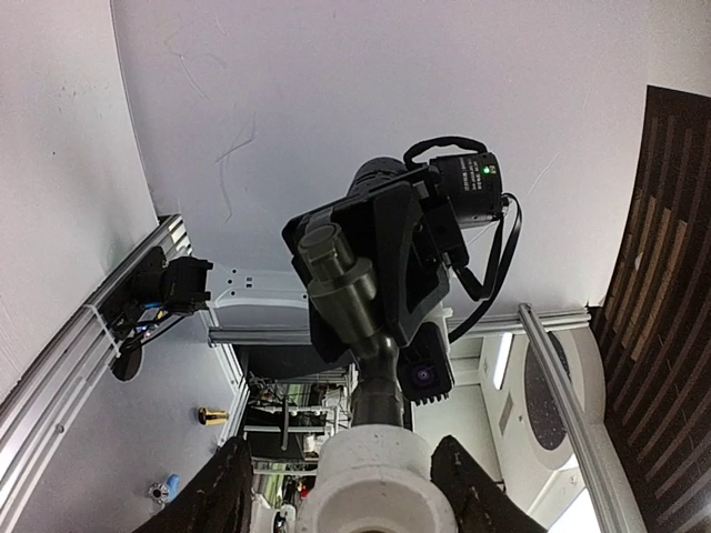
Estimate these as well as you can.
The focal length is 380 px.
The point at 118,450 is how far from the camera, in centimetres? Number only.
46.8
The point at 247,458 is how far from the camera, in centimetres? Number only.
8.9
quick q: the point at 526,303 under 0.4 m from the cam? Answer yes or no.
No.
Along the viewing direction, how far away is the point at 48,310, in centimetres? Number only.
38.8
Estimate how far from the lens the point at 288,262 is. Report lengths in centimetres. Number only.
76.0
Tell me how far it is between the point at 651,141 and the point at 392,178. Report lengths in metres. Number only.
2.281
